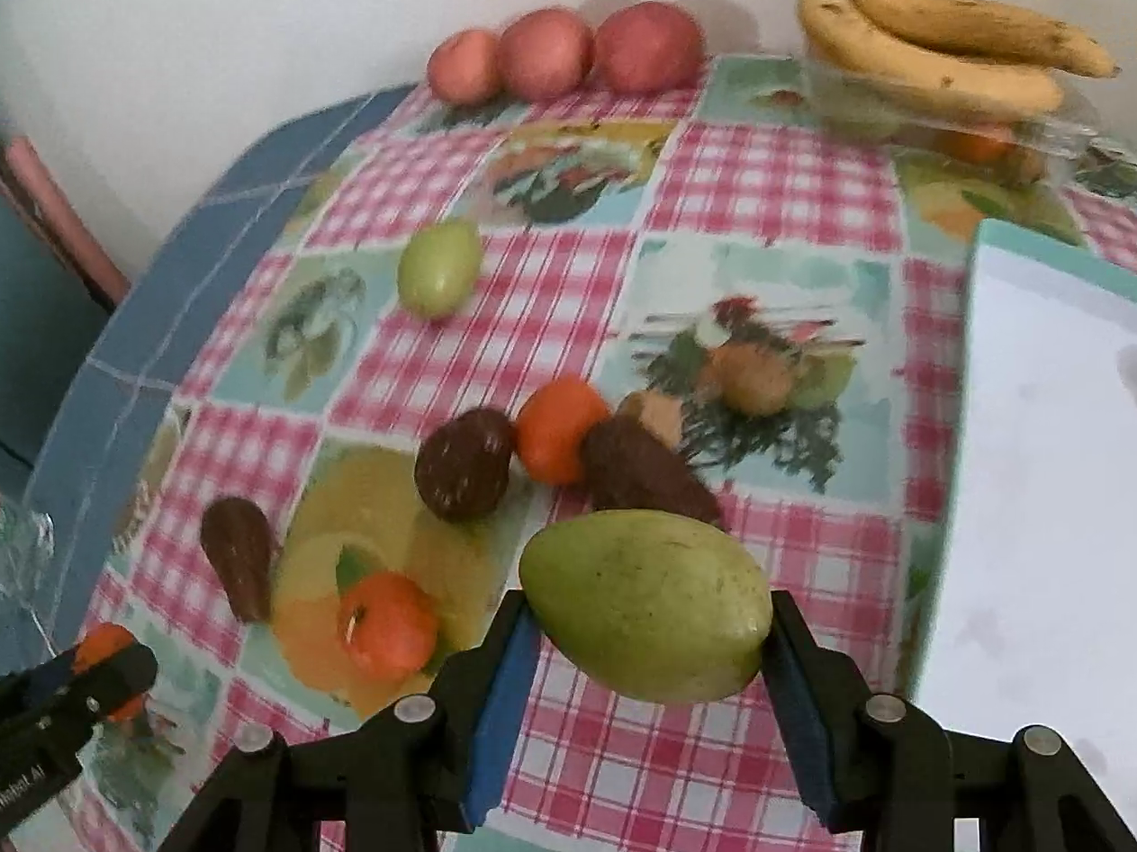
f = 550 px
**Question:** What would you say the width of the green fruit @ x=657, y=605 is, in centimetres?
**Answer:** 4.5 centimeters

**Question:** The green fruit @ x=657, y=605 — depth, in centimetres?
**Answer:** 8.5 centimeters

